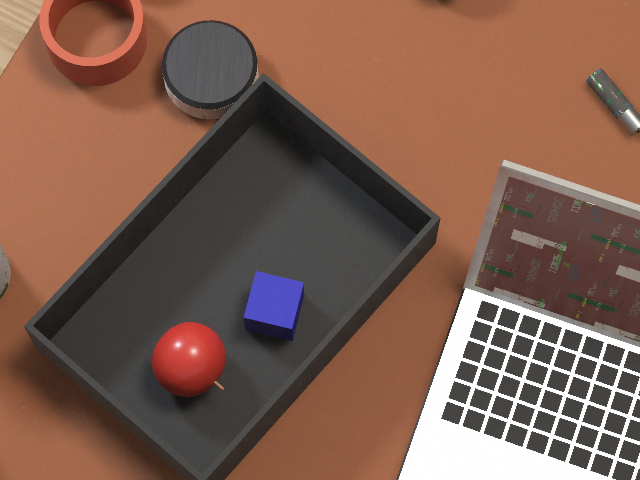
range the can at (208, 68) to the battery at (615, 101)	1.2 ft
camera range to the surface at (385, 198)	5.7 ft
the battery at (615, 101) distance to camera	5.8 ft
